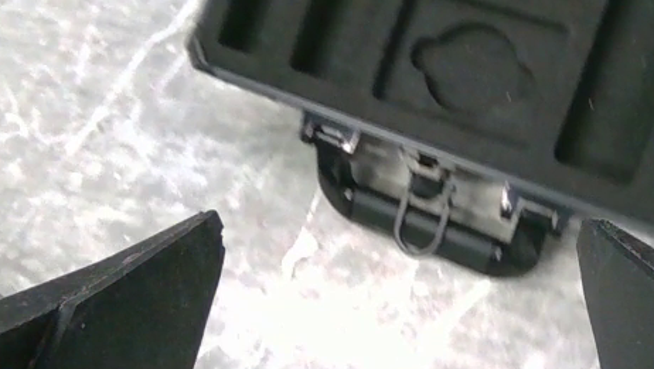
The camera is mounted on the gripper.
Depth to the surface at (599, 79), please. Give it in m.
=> 0.300 meters.
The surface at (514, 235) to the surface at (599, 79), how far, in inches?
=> 3.7 inches.
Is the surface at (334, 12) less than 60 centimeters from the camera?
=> Yes.
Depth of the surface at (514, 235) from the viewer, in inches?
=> 12.5 inches.
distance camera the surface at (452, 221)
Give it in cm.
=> 34.6 centimeters.
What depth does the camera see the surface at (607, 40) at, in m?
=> 0.299 meters.
